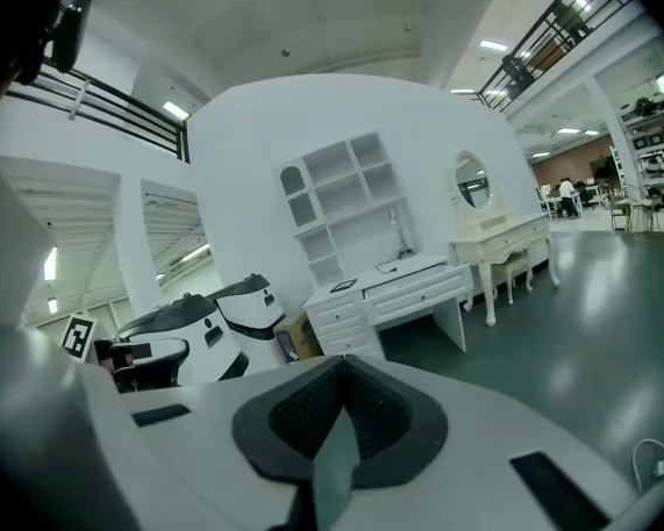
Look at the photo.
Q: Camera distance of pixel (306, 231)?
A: About 1.42 m.
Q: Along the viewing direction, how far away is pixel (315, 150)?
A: About 1.33 m.
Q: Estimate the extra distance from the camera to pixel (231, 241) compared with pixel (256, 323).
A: About 0.62 m.
